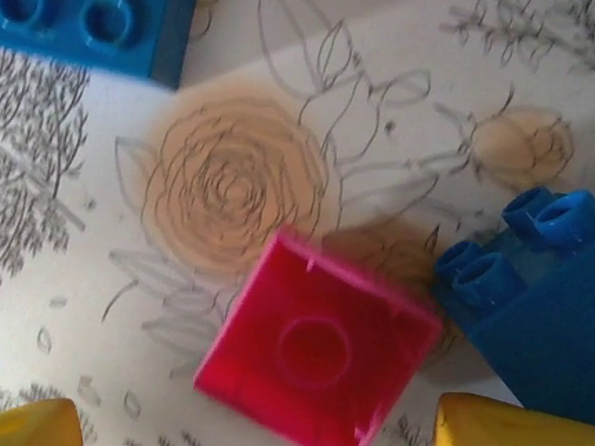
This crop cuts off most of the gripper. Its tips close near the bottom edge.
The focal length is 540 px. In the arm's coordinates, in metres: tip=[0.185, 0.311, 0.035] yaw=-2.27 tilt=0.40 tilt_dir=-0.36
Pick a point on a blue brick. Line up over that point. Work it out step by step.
Blue brick: at (587, 303)
Spot straight below the gripper: (261, 418)
Gap right in the picture ≈ 0.050 m
Gap up in the picture ≈ 0.024 m
Picture right, in the arm's axes = (cos(yaw), sin(yaw)) = (cos(-2.27), sin(-2.27)) = (-0.644, -0.765)
Picture up, in the arm's axes = (-sin(yaw), cos(yaw)) = (0.765, -0.644)
Move = gap right × picture right + gap up × picture up = 0.050 × (-0.644, -0.765) + 0.024 × (0.765, -0.644) = (-0.014, -0.054) m
New position = tip + move = (0.185, 0.311) + (-0.014, -0.054) = (0.171, 0.257) m
Length of the move = √((-0.014)² + (-0.054)²) = 0.056 m
Lined up already (within 0.02 m)? 0.056 ≥ 0.02, so no
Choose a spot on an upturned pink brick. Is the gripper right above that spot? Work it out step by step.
Upturned pink brick: at (318, 365)
Spot straight below the gripper: (261, 418)
Gap right in the picture ≈ 0.011 m
Gap up in the picture ≈ 0.010 m
Picture right, in the arm's axes = (cos(yaw), sin(yaw)) = (cos(-2.27), sin(-2.27)) = (-0.644, -0.765)
Picture up, in the arm's axes = (-sin(yaw), cos(yaw)) = (0.765, -0.644)
Move = gap right × picture right + gap up × picture up = 0.011 × (-0.644, -0.765) + 0.010 × (0.765, -0.644) = (0.001, -0.015) m
New position = tip + move = (0.185, 0.311) + (0.001, -0.015) = (0.186, 0.296) m
Length of the move = √(0.001² + (-0.015)²) = 0.015 m
Lined up (within 0.02 m)? 0.015 < 0.02, so yes
